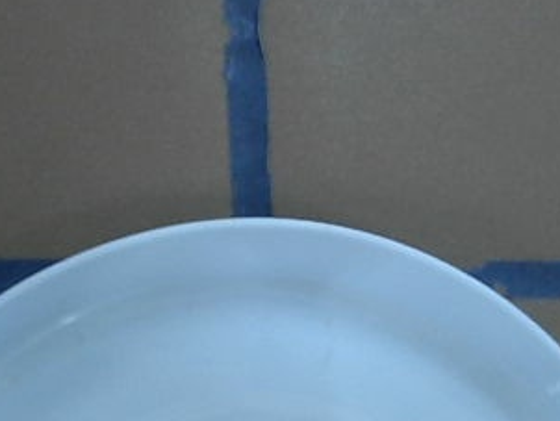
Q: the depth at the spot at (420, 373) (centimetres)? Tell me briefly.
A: About 20 cm.
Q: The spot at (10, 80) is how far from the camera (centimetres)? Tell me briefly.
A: Approximately 20 cm.
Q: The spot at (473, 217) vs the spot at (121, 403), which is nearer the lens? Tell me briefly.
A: the spot at (121, 403)
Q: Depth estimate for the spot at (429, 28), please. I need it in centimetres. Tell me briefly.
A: Estimated at 22 cm.
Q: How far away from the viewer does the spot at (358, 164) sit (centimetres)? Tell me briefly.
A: 21 cm, roughly.
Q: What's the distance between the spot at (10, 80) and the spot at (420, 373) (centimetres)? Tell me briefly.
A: Straight line: 12 cm.
